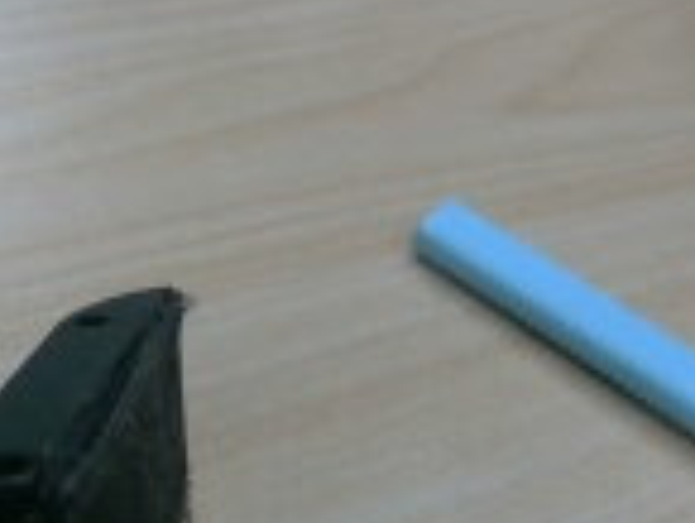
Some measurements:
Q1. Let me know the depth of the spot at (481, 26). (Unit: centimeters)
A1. Its depth is about 23.8 centimeters.

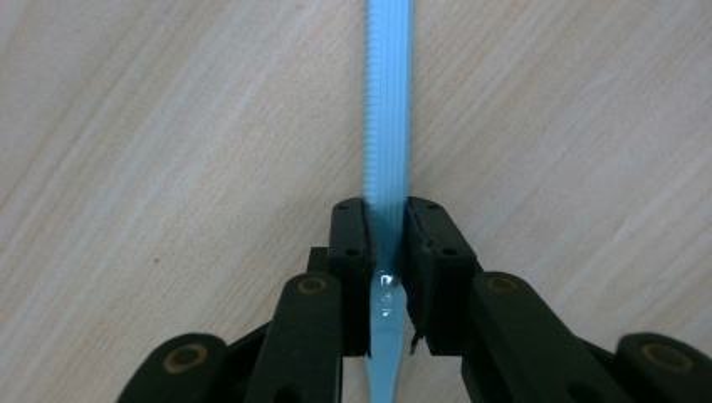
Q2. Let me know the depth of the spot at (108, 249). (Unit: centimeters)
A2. Its depth is about 11.2 centimeters.

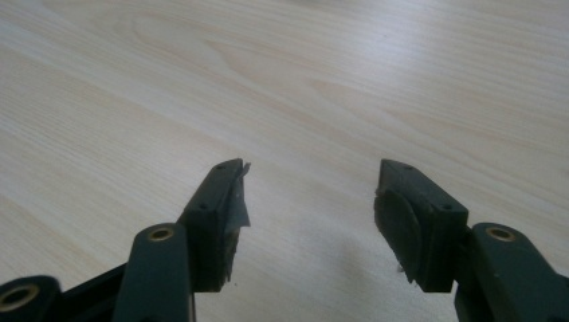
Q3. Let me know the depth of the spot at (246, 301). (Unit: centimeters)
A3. Its depth is about 12.6 centimeters.

